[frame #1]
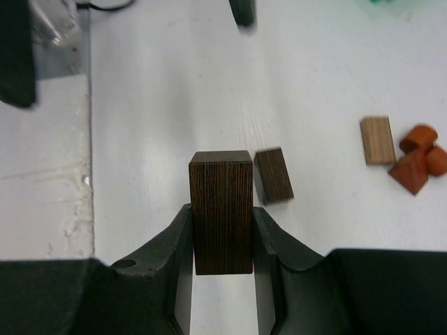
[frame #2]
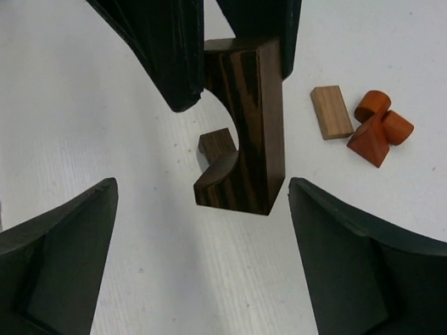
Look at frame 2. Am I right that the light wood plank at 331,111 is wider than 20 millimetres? Yes.
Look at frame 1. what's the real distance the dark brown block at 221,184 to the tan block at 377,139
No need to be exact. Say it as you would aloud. Two hundred seventy millimetres.
